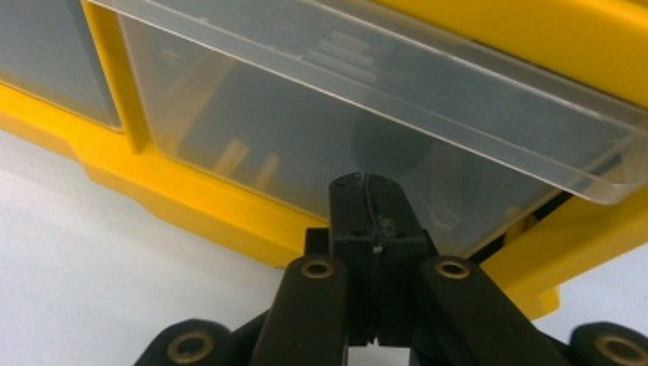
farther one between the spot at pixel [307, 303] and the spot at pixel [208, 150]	The spot at pixel [208, 150].
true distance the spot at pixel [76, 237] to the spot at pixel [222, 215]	5.6 cm.
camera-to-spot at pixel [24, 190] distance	14.4 cm.
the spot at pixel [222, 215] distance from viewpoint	12.9 cm.
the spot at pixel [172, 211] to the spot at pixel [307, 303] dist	9.1 cm.
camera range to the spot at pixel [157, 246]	14.3 cm.
